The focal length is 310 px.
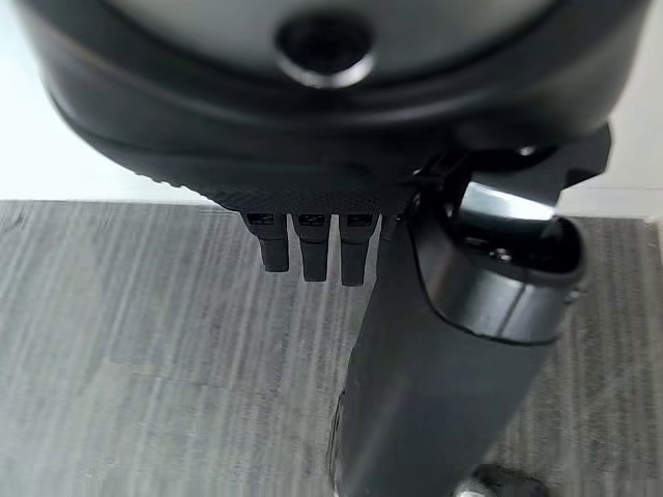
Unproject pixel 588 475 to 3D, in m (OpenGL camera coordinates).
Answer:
(0.362, -0.319, -0.465)

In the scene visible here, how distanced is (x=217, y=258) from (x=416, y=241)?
0.66 metres

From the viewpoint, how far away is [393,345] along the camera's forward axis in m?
0.07

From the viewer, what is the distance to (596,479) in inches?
18.17

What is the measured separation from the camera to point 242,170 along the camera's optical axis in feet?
0.21

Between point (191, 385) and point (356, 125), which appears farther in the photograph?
point (191, 385)

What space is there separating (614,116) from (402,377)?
0.43 metres

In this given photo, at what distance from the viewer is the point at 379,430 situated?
0.07 metres

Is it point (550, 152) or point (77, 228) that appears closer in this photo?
point (550, 152)

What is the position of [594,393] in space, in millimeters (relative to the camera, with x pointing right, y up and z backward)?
(386, -206, -489)

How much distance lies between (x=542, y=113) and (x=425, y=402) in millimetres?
54

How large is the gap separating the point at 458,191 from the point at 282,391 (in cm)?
58.7

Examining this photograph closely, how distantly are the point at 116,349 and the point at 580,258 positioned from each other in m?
0.81

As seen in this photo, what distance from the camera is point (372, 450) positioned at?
7.6 cm

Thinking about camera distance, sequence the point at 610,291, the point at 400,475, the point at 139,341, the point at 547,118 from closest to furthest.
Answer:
the point at 547,118 → the point at 400,475 → the point at 610,291 → the point at 139,341

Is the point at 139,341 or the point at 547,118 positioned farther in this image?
the point at 139,341

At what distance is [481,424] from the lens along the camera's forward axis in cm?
6.2

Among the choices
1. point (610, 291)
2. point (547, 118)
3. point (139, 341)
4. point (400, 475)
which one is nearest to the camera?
point (547, 118)

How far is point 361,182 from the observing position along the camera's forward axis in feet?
0.22

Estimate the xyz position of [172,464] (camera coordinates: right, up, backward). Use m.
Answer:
(-0.318, -0.369, -0.572)

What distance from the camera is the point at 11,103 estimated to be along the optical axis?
0.49m

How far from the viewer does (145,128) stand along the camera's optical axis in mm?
56

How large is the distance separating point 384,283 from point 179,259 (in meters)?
0.71
